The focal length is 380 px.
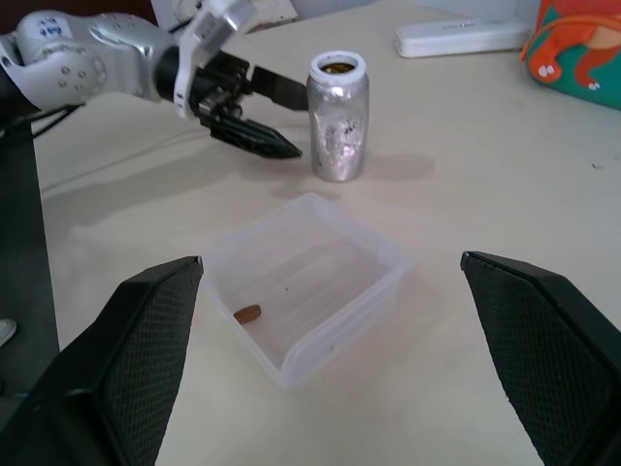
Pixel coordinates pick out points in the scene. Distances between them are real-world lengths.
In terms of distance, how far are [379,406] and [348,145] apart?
0.217 meters

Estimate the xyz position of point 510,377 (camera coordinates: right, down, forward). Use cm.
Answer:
(4.3, 3.0, 8.0)

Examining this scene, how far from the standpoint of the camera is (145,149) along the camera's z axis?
0.445m

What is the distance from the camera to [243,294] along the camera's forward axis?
27.9cm

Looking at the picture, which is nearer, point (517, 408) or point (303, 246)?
point (517, 408)

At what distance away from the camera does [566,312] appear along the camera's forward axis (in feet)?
0.216

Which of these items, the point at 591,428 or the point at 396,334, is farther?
the point at 396,334

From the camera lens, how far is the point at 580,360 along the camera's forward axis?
61mm

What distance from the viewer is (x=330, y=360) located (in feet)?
0.770

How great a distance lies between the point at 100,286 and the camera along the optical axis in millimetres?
295

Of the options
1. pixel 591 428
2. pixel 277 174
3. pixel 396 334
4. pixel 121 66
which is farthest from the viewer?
pixel 277 174

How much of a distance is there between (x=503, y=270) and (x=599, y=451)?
35 millimetres

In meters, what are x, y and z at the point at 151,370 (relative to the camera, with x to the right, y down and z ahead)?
(-0.028, 0.025, 0.069)

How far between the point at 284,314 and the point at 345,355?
52mm

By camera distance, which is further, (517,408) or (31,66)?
(31,66)

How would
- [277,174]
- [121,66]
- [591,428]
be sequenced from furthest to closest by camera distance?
[277,174]
[121,66]
[591,428]

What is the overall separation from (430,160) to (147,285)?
35.8cm

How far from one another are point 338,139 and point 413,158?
0.327ft

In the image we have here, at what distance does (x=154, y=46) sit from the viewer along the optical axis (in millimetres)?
309

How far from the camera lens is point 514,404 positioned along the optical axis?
7.9cm

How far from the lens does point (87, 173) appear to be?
0.416 m

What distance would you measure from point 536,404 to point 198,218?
0.310 meters

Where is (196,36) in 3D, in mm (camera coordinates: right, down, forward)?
(-84, -151, 291)
